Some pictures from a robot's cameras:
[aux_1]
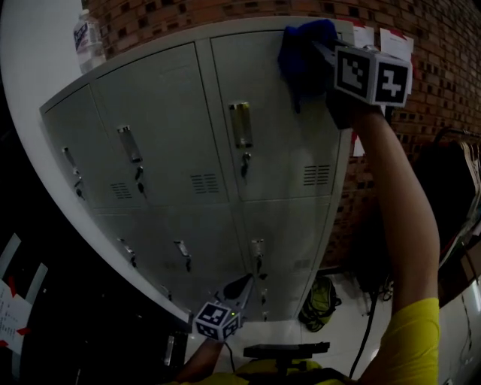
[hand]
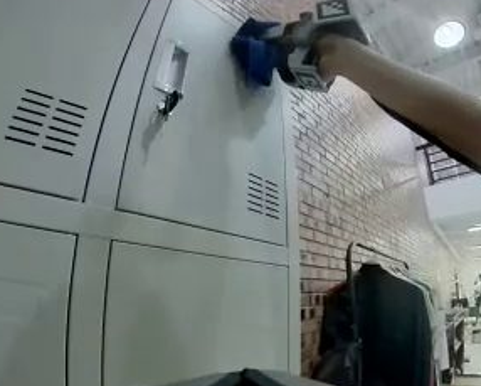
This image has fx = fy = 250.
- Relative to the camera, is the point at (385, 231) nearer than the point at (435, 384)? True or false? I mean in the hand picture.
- false
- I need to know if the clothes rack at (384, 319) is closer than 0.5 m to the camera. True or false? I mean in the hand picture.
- false
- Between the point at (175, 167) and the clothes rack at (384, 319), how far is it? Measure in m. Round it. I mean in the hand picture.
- about 1.10 m
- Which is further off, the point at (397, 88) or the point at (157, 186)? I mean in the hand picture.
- the point at (397, 88)
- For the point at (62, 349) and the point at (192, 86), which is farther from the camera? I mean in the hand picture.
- the point at (192, 86)
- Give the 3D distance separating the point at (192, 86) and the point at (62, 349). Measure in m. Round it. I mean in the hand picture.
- about 0.35 m
